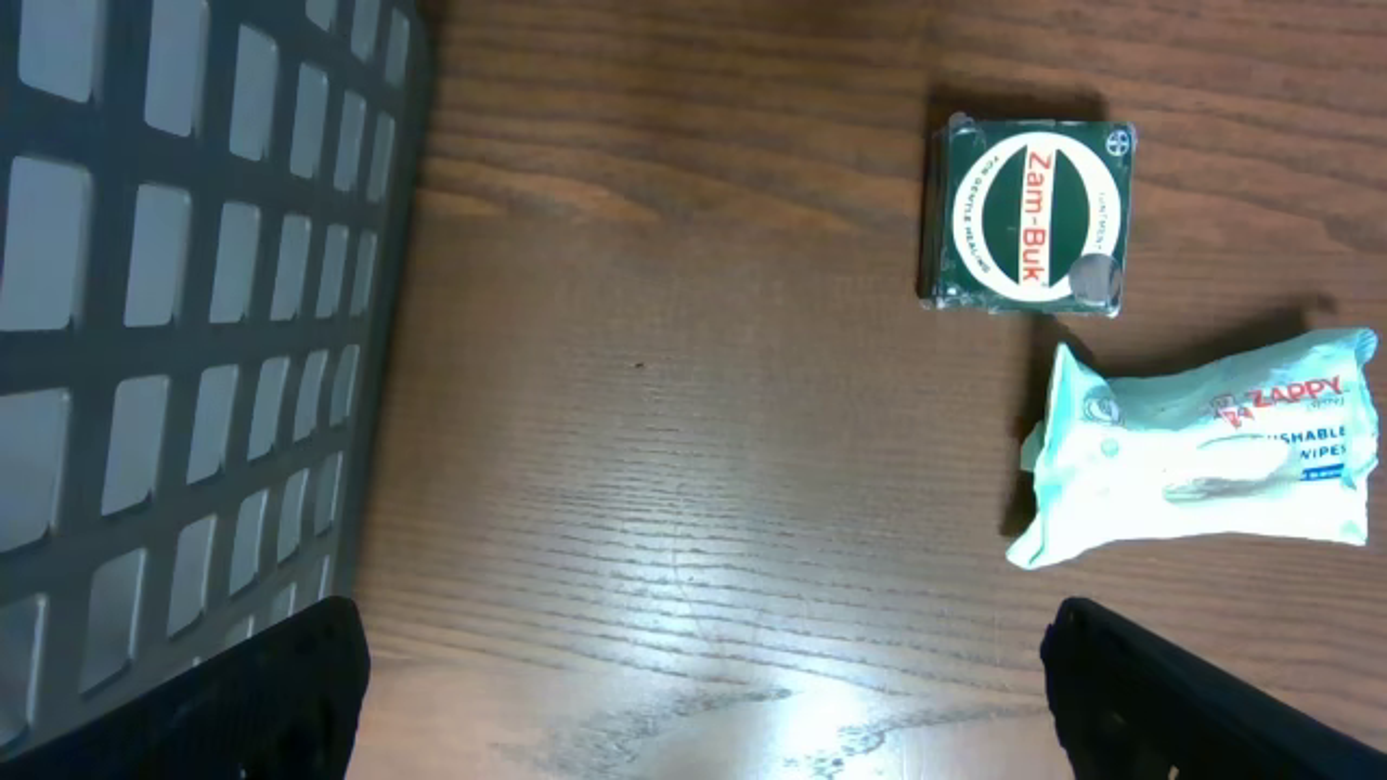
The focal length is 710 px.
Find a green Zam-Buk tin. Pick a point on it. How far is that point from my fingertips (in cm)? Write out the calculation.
Where the fingertips would meet: pixel (692, 640), depth ≈ 9.5 cm
Green Zam-Buk tin: pixel (1028, 193), depth ≈ 23.3 cm
Forward = object depth − fingertip depth = 23.3 − 9.5 = 13.8 cm
Right of the fingertips ≈ 11.0 cm
Down from the fingertips ≈ -9.9 cm
Distance = √(forward² + right² + down²) = √(13.8² + 11.0² + (-9.9)²) = 20.2 cm
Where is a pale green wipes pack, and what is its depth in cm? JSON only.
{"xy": [1225, 447], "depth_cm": 22.5}
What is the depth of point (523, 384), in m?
0.274
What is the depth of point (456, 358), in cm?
27.5
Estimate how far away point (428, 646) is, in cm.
28.7
